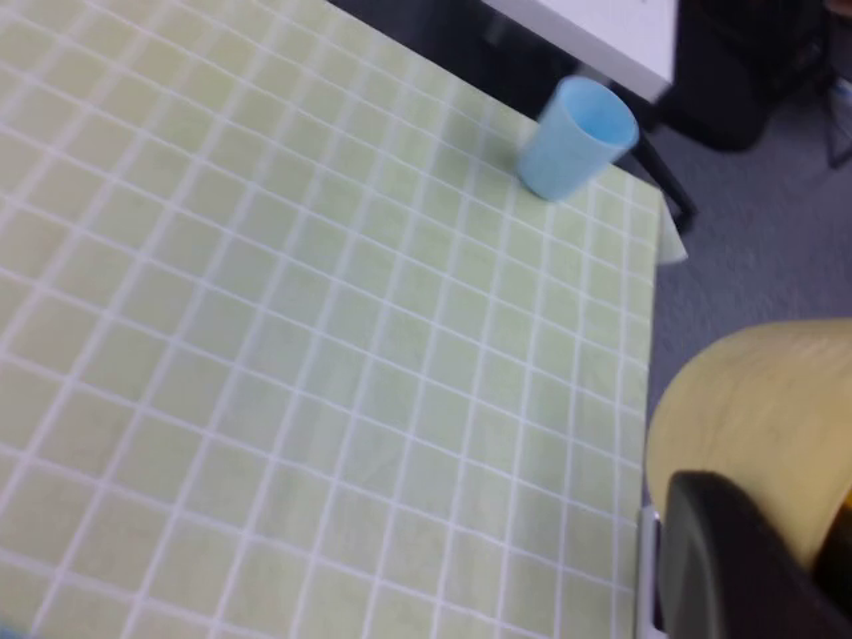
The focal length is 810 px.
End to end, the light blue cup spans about 116 millimetres.
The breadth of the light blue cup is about 77 millimetres.
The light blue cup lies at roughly 717 millimetres from the camera.
